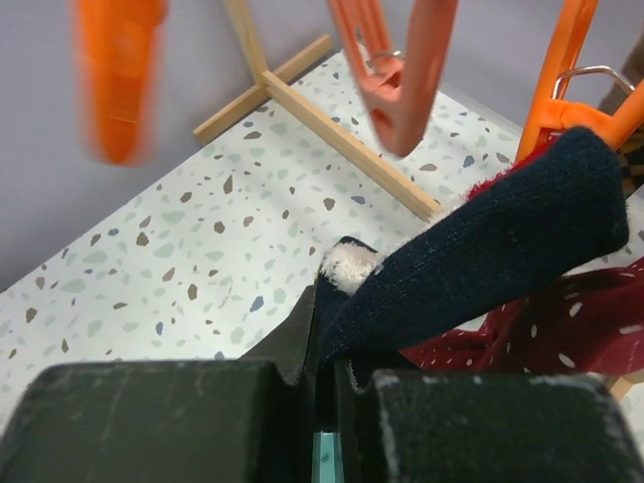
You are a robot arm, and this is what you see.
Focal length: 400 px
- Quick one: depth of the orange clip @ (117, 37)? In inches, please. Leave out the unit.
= 4
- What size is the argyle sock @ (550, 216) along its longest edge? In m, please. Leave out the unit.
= 0.06
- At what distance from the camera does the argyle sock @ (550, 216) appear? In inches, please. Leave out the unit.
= 3
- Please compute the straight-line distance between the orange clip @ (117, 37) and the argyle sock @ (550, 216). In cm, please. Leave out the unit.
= 10
